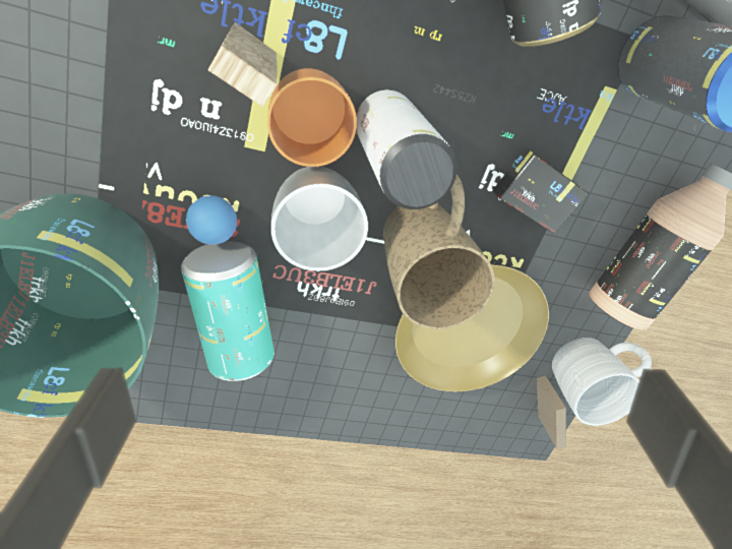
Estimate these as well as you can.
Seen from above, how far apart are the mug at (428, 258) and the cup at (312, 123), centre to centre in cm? 16 cm
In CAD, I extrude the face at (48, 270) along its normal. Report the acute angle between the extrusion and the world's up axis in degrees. 0 degrees
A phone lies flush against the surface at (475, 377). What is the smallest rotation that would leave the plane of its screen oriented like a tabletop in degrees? 38 degrees
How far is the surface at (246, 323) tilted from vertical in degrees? 59 degrees
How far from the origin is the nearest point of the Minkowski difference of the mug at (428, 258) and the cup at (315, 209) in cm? 3 cm
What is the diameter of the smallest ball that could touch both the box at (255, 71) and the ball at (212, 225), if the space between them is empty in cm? 11 cm
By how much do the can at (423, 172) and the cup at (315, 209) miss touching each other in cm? 3 cm
